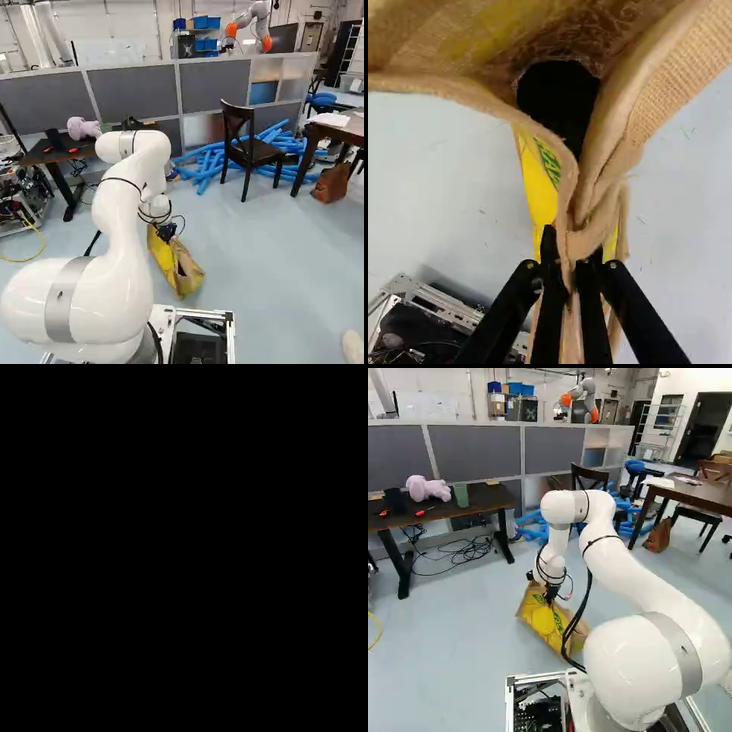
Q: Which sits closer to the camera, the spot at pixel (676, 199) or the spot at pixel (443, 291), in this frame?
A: spot at pixel (676, 199)
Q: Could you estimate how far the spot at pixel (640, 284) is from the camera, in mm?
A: 509
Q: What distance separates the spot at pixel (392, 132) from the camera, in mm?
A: 466
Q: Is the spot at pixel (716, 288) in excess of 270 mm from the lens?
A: yes
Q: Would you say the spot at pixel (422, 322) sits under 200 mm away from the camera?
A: no
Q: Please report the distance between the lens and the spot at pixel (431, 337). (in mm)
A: 441
